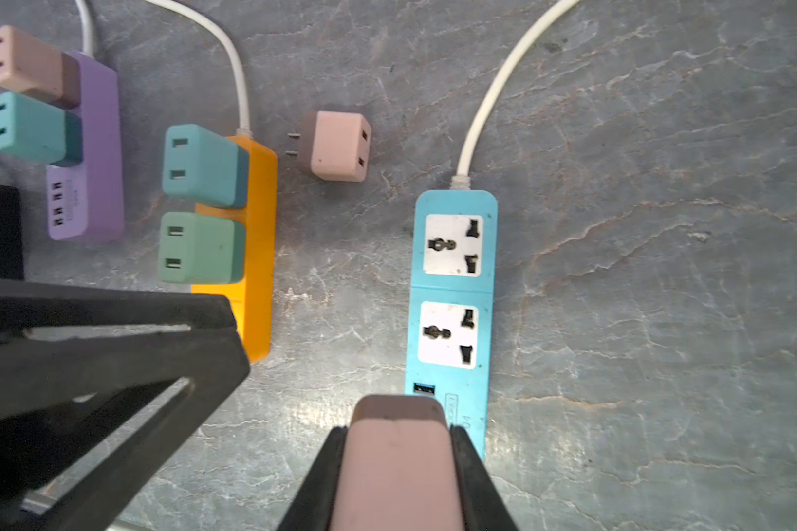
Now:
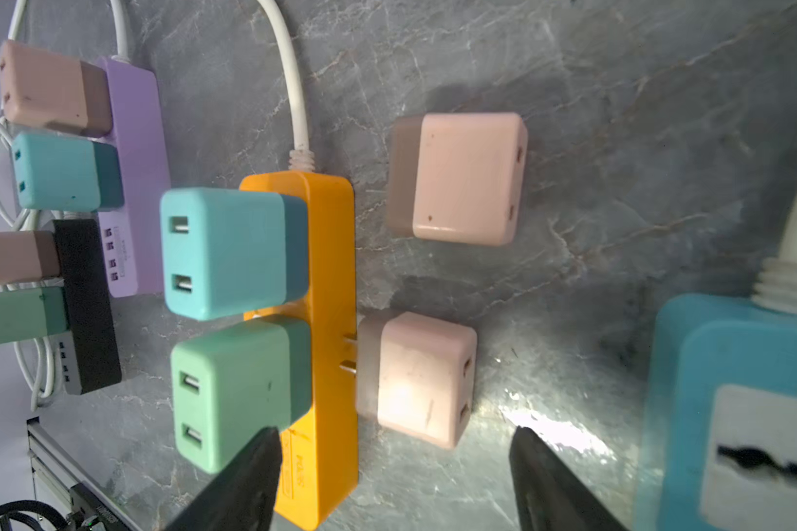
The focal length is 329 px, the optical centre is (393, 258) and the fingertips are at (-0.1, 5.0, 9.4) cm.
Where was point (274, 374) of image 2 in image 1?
[224, 242]
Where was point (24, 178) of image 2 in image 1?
[6, 125]
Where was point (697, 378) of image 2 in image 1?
[420, 214]
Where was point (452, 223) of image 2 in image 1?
[330, 162]
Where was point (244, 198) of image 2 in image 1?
[218, 138]
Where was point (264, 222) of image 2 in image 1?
[227, 155]
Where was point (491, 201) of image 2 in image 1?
[348, 152]
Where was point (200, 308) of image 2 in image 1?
[190, 187]
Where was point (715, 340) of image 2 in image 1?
[425, 198]
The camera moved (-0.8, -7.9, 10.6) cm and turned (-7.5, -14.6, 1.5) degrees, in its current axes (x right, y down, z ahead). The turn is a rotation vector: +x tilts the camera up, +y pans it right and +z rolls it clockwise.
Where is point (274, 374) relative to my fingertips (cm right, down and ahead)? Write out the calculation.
Same point in image 1: (224, 242)
Lens distortion: small
Corrected for the turn = (224, 242) rotated by (7.5, 14.6, -1.5) degrees = (317, 205)
Disparity in y = 205 - 374 = -169 px
Pixels from centre = 205 - 258 = -53 px
Depth = (focal length * move down - pixels from centre * move ahead) / disparity = (329 * (-7.9) - (-53) * 10.6) / (-169) = (-2599.1 - (-561.8)) / (-169) = -2037.3 / (-169) = 12.1 cm
Right of the camera ≈ -4.4 cm
Down from the camera ≈ 4.0 cm
From the fingertips = (right, down, depth) - fingertips = (-4.4, 4.0, 12.1) - (-0.1, 5.0, 9.4) = (-4.3, -1.0, 2.7) cm
Is that point where the fingertips would close? no
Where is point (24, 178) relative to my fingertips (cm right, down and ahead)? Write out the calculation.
Same point in image 1: (6, 125)
Lens distortion: small
Corrected for the turn = (6, 125) rotated by (7.5, 14.6, -1.5) degrees = (146, 116)
Disparity in x = 146 - 24 = 122 px
Pixels from centre = 146 - 393 = -247 px
Depth = (focal length * move right - pixels from centre * move ahead) / disparity = (329 * (-0.8) - (-247) * 10.6) / 122 = (-263.2 - (-2618.2)) / 122 = 2355 / 122 = 19.3 cm
Right of the camera ≈ -21.8 cm
Down from the camera ≈ -4.4 cm
From the fingertips = (right, down, depth) - fingertips = (-21.8, -4.4, 19.3) - (-0.1, 5.0, 9.4) = (-21.7, -9.4, 9.9) cm
Is that point where the fingertips would close? no
